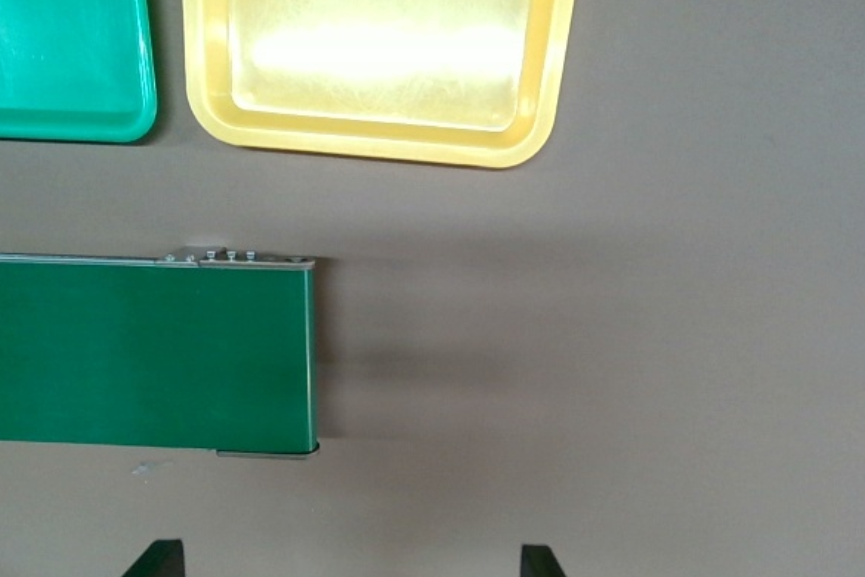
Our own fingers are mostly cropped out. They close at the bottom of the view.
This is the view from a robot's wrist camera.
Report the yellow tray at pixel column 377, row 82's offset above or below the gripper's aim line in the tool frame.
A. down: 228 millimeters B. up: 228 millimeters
B
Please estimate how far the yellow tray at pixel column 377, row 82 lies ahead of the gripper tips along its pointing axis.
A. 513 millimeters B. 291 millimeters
B
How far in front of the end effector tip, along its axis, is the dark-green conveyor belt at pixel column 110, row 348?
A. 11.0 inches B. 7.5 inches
A
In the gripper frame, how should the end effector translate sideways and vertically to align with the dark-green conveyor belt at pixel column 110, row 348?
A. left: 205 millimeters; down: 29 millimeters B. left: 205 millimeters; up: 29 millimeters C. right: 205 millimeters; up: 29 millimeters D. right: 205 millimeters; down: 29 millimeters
B
